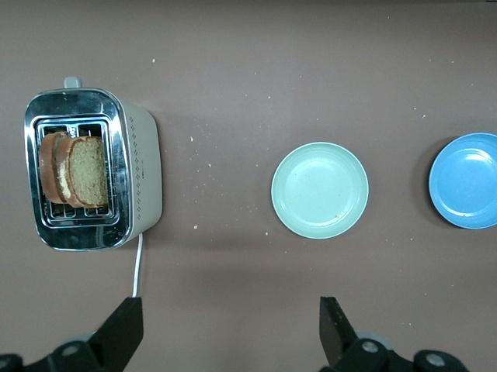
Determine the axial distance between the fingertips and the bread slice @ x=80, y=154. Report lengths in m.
0.271 m or so.
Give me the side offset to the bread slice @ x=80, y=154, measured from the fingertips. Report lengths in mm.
About 234 mm left.
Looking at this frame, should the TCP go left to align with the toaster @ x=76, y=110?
yes
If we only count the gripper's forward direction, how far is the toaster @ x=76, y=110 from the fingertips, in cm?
29.2 cm or so.
